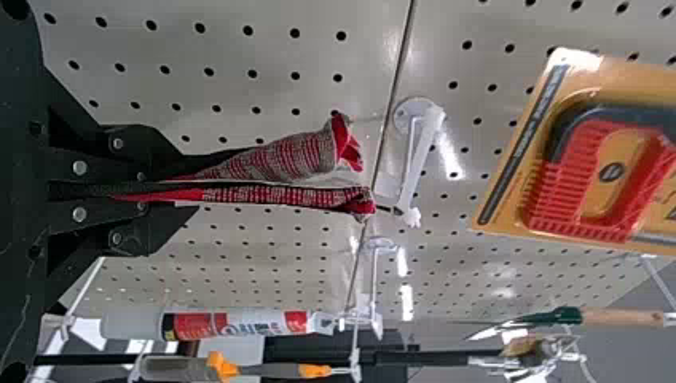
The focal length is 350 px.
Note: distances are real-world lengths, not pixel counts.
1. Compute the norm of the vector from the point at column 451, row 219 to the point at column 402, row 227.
Best guess: 5.2 cm.
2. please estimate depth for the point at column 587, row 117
About 18.0 cm.
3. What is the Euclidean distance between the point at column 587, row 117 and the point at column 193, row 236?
About 35.4 cm.
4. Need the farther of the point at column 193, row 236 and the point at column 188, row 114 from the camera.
The point at column 193, row 236 is the more distant one.
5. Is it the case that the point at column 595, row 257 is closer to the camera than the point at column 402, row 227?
no
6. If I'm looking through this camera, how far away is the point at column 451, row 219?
I'd estimate 36.0 cm.
